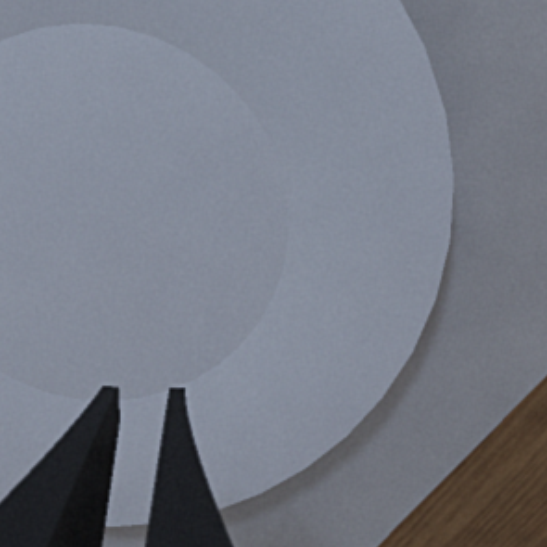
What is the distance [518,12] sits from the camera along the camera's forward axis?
0.175 m

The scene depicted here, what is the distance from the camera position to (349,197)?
0.581 ft

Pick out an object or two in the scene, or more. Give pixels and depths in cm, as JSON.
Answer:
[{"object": "plate", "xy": [82, 154], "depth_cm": 16.8}]

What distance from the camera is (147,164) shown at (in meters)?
0.172

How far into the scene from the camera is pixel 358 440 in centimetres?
22.2

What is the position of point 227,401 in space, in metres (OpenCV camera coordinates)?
(-0.016, 0.044, 0.199)

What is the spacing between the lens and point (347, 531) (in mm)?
237

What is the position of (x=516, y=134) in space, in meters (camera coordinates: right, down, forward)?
(0.072, -0.042, 0.188)

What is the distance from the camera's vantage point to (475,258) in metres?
0.201

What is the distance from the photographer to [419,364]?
0.213m

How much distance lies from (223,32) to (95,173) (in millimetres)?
55

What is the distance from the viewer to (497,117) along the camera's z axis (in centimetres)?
18.5
